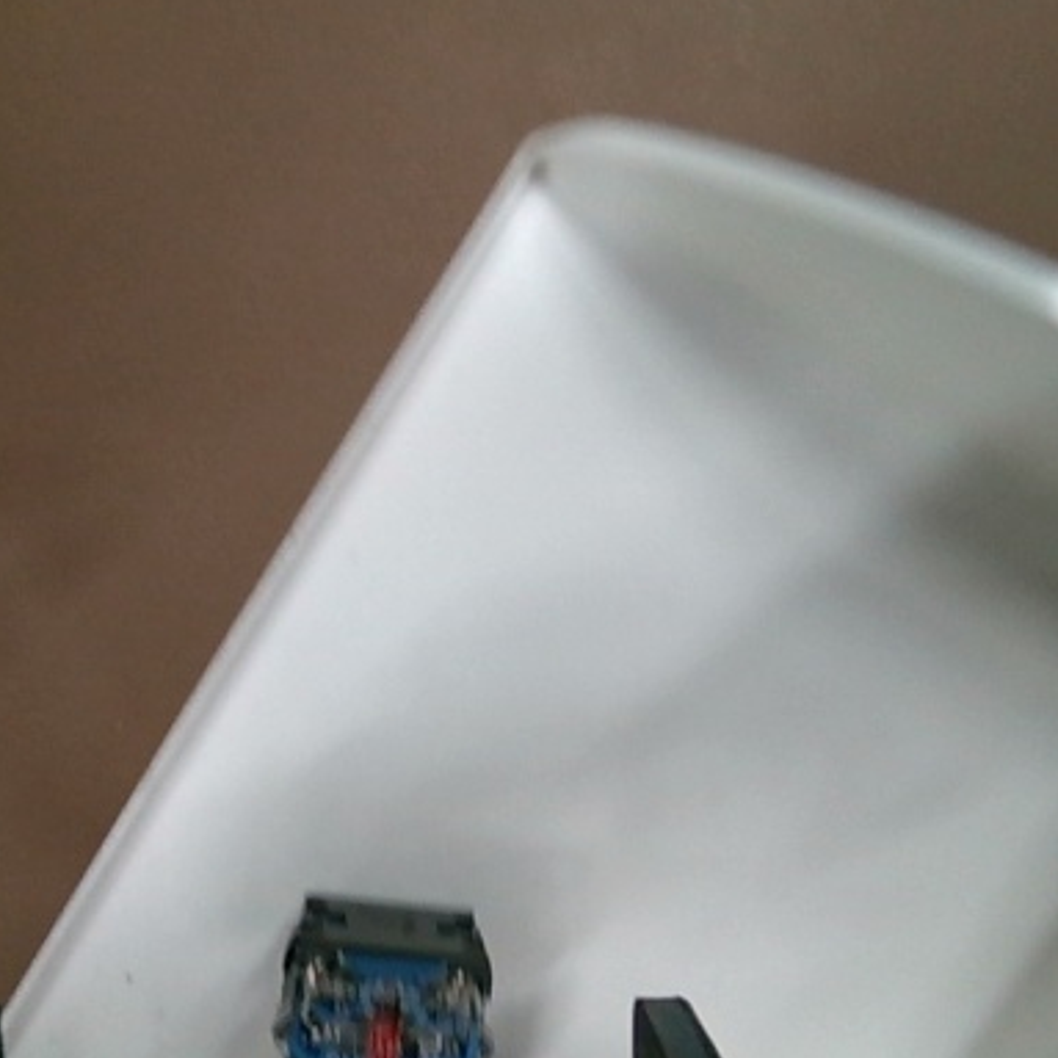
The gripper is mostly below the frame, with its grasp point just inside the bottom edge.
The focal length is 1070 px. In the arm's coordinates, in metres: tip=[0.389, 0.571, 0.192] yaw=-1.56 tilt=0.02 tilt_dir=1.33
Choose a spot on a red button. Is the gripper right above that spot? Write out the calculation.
Red button: pixel (377, 1040)
Spot straight below the gripper: (346, 859)
Error right in the image ≈ 0.007 m
Error up in the image ≈ -0.034 m
Image right, in the arm's axes = (cos(yaw), sin(yaw)) = (cos(-1.56), sin(-1.56)) = (0.011, -1.000)
Image up, in the arm's axes = (-sin(yaw), cos(yaw)) = (1.000, 0.011)
Move = error right × image right + error up × image up = 0.007 × (0.011, -1.000) + (-0.034) × (1.000, 0.011) = (-0.034, -0.007) m
Goal = tip + move = (0.389, 0.571) + (-0.034, -0.007) = (0.355, 0.564) m
Distance to move = √((-0.034)² + (-0.007)²) = 0.035 m
Lined up (within 0.02 m)? 0.035 ≥ 0.02, so no
